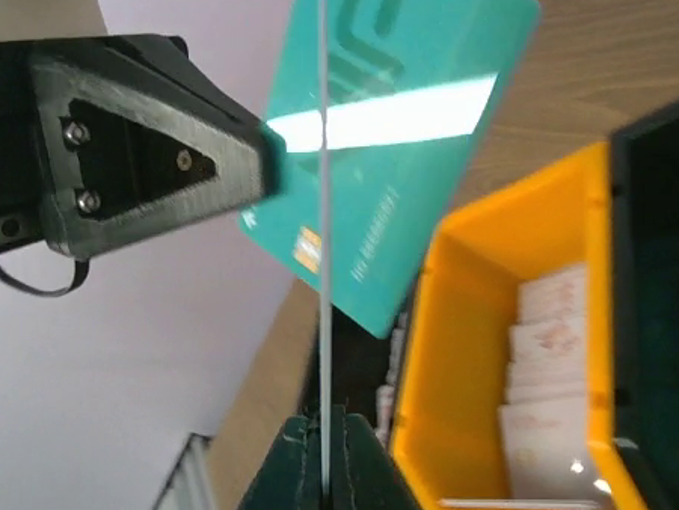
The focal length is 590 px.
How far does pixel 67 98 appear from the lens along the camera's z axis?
16.3 centimetres

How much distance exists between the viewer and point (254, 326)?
2.546ft

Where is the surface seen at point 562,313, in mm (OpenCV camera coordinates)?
(122, 32, 326)

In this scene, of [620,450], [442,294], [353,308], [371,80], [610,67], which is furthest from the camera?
[610,67]

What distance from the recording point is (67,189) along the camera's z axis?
0.176 metres

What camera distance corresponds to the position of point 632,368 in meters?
0.210

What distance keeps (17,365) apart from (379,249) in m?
0.677

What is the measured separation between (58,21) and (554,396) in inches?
10.93

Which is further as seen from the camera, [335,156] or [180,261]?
[180,261]

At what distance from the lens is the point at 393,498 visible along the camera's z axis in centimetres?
6.6

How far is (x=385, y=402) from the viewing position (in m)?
0.429

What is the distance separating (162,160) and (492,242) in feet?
0.707

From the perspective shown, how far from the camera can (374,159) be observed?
0.431 feet

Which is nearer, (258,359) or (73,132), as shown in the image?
(73,132)

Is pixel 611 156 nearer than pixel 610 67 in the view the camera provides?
Yes

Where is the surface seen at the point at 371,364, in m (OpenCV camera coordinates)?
(0.024, 0.082, 0.447)

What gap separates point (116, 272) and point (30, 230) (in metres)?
0.540

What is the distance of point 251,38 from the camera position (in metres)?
0.699

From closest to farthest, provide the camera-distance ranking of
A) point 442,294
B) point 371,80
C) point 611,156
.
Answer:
point 371,80
point 611,156
point 442,294

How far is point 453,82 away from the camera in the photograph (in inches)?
4.54

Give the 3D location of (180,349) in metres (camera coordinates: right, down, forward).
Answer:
(-0.203, 0.120, 0.749)

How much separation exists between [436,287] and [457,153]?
222 mm
